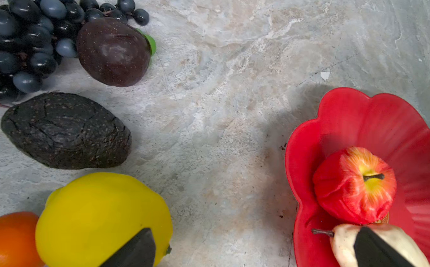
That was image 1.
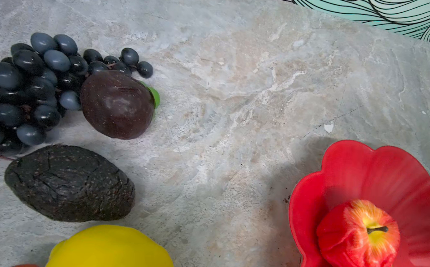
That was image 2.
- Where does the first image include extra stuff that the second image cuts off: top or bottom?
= bottom
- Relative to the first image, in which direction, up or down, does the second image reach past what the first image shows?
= up
